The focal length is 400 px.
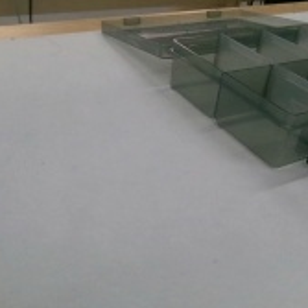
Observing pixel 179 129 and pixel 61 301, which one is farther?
pixel 179 129

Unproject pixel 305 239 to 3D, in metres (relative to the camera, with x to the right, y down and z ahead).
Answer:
(0.079, 0.044, 0.214)

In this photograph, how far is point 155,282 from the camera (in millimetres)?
183

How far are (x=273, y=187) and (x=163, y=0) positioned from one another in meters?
1.520

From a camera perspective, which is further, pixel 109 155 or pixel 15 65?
pixel 15 65

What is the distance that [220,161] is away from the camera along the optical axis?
0.261 meters

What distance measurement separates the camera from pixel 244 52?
31.9 centimetres

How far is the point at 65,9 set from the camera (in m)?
1.525

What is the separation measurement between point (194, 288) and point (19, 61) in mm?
263

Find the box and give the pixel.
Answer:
(264, 94)

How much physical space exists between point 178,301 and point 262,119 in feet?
0.423

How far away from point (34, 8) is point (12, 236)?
58.19 inches

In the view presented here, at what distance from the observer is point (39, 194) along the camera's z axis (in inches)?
8.69

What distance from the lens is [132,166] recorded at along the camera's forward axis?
0.248m

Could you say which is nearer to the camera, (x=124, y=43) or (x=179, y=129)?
(x=179, y=129)

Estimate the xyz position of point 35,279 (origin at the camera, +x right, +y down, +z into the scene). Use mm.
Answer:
(-52, 55, 179)

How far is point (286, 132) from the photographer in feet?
0.792

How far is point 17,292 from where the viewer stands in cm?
17.2
